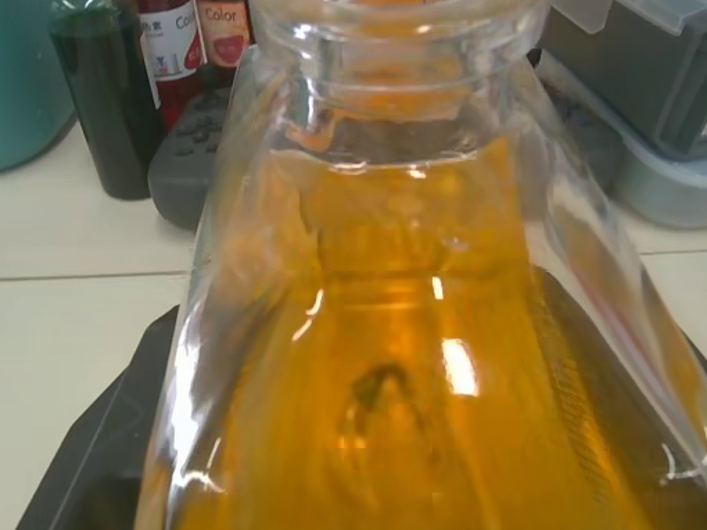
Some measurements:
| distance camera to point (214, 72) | 11.0 in |
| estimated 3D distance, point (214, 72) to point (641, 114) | 8.0 in |
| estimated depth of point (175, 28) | 10.2 in |
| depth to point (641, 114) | 9.2 in |
